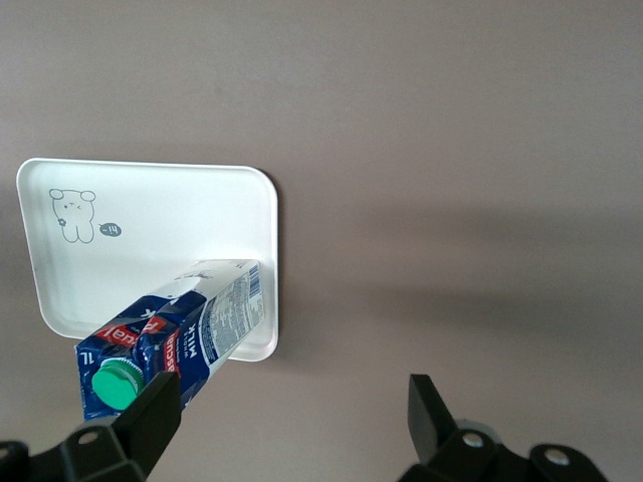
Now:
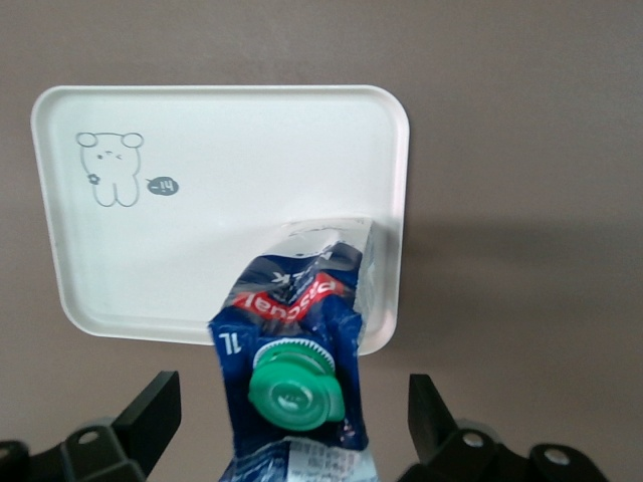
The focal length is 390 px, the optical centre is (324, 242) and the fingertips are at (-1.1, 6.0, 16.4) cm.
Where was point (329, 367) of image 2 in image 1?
[138, 375]
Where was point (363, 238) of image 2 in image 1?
[220, 284]
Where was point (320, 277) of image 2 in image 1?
[152, 319]
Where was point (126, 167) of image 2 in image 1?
[84, 214]
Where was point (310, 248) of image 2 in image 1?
[178, 291]
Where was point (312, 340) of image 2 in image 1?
[128, 359]
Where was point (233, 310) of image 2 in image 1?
[93, 338]
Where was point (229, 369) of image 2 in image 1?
[84, 373]
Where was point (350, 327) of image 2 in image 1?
[147, 353]
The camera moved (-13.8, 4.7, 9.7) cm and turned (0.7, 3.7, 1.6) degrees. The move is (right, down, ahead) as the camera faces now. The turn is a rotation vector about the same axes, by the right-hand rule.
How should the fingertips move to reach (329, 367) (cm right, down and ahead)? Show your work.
Same point in image 1: (138, 375)
Lens distortion: small
Without the rotation = (138, 375) rotated by (-0.7, -3.7, -1.6) degrees = (109, 391)
Disparity in x = 109 - 329 = -220 px
Pixels from centre = 109 - 324 = -215 px
Depth = (focal length * move right - pixels from centre * move ahead) / disparity = (390 * (-13.8) - (-215) * 9.7) / (-220) = (-5382 - (-2085.5)) / (-220) = -3296.5 / (-220) = 15.0 cm
Right of the camera = (x - centre x) * depth / focal length = (329 - 324) * 15.0 / 390 = 0.2 cm
Down from the camera = (y - centre y) * depth / focal length = (367 - 242) * 15.0 / 390 = 4.8 cm
Offset = (right, down, depth) - fingertips = (0.2, 4.8, 15.0) - (-1.1, 6.0, 16.4) = (1.3, -1.2, -1.4) cm
Would closing now pinch that exact spot? maybe
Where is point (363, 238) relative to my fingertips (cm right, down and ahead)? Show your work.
Same point in image 1: (220, 284)
Lens distortion: small
Without the rotation = (220, 284) rotated by (-0.7, -3.7, -1.6) degrees = (194, 293)
Disparity in x = 194 - 363 = -169 px
Pixels from centre = 194 - 324 = -130 px
Depth = (focal length * move right - pixels from centre * move ahead) / disparity = (390 * (-13.8) - (-130) * 9.7) / (-169) = (-5382 - (-1261)) / (-169) = -4121 / (-169) = 24.4 cm
Right of the camera = (x - centre x) * depth / focal length = (363 - 324) * 24.4 / 390 = 2.4 cm
Down from the camera = (y - centre y) * depth / focal length = (238 - 242) * 24.4 / 390 = -0.3 cm
Offset = (right, down, depth) - fingertips = (2.4, -0.3, 24.4) - (-1.1, 6.0, 16.4) = (3.5, -6.3, 8.0) cm
Would closing now pinch that exact spot? no
